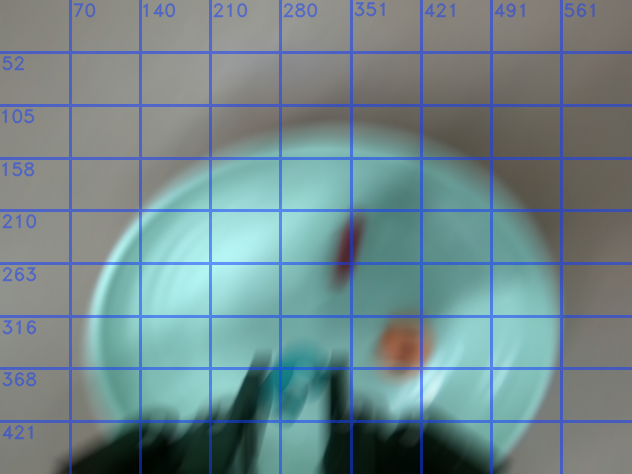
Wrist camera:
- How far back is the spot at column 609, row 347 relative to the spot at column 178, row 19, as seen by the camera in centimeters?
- 5.6 centimeters
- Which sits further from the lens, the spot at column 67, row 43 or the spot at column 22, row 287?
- the spot at column 22, row 287
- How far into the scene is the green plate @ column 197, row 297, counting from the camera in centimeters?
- 17.2 centimeters
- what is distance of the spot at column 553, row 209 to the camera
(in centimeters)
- 17.0 centimeters
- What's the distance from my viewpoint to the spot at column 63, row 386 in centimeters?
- 18.9 centimeters
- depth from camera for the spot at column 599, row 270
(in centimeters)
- 18.1 centimeters
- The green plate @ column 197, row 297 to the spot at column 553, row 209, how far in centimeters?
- 16.4 centimeters
